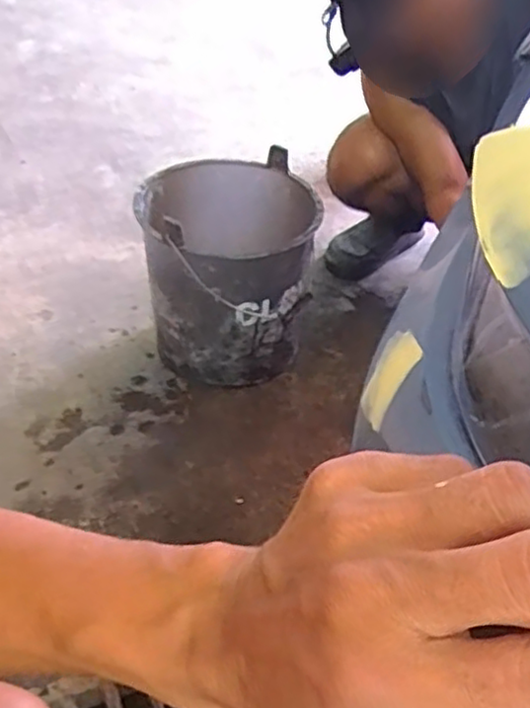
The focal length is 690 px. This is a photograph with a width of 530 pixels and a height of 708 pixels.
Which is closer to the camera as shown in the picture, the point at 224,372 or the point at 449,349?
the point at 449,349

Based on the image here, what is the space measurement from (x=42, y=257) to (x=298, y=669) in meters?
1.458

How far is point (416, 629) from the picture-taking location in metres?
0.162

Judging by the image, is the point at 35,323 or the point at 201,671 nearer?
the point at 201,671

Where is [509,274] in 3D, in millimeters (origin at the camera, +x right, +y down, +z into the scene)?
(99, -32, 278)

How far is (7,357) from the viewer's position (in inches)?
50.74

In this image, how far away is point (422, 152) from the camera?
124.7 centimetres

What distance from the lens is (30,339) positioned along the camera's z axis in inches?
51.83

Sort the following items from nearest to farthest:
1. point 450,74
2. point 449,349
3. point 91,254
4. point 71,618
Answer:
1. point 71,618
2. point 449,349
3. point 450,74
4. point 91,254

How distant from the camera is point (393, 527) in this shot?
0.598 ft

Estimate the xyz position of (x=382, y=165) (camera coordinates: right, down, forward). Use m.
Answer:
(0.202, -0.317, 1.196)

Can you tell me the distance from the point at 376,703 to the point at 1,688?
0.561m

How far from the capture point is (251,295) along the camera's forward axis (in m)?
1.093

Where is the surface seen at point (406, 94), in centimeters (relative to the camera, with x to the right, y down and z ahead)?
(23.1, -41.7, 114.9)

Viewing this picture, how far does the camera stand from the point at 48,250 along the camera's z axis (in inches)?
60.98

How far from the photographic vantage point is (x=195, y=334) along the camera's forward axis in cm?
114.5

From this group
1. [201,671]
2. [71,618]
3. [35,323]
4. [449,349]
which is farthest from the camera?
[35,323]

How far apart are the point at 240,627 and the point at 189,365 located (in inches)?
39.48

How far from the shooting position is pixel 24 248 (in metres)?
1.622

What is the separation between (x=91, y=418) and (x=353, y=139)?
651 millimetres

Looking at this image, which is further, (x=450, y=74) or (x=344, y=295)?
(x=344, y=295)

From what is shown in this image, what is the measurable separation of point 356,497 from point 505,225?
158mm

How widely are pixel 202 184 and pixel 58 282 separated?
1.366 ft
